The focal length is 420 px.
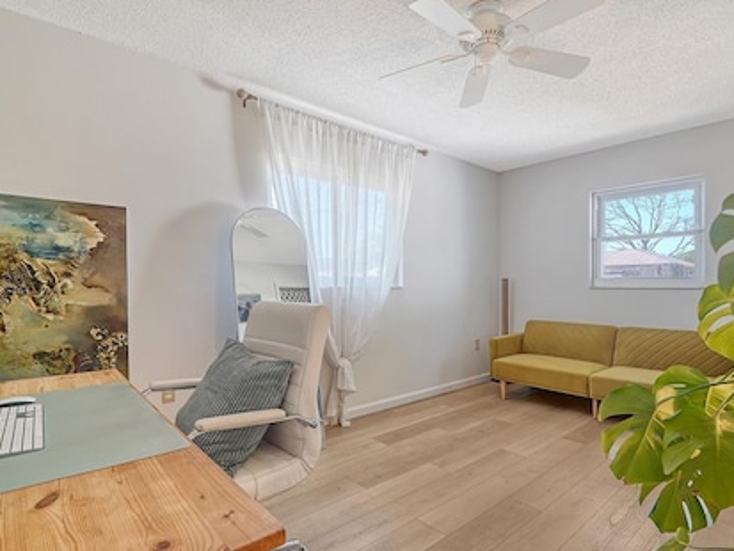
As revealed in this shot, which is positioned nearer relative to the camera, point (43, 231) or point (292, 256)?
point (43, 231)

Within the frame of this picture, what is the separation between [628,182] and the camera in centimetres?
391

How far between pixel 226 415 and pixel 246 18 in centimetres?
191

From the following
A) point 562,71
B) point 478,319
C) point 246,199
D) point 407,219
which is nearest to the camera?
point 562,71

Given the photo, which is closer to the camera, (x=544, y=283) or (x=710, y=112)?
(x=710, y=112)

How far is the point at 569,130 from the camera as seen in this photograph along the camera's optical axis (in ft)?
11.8

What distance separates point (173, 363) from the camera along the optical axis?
2.60 m

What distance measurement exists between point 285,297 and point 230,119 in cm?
126

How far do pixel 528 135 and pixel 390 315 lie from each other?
6.73 ft

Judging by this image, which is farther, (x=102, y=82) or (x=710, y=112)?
(x=710, y=112)

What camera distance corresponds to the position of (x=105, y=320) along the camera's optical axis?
7.80ft

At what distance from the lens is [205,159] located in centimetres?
277

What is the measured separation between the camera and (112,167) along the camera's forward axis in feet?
7.99

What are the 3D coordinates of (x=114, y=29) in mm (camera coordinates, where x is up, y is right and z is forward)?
(1303, -1330, 2279)

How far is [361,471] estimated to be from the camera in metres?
2.49

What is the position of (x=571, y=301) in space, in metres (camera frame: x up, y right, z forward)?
(-0.28, 2.16, 4.33)

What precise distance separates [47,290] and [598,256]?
4477 millimetres

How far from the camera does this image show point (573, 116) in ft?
10.8

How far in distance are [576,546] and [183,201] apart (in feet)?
9.16

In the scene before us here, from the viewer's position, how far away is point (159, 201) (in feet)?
8.50

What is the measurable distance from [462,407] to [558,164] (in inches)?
108

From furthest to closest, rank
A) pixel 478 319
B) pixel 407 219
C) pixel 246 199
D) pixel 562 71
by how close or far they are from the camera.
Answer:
pixel 478 319, pixel 407 219, pixel 246 199, pixel 562 71

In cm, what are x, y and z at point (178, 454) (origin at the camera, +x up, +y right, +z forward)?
(-41, -42, 96)
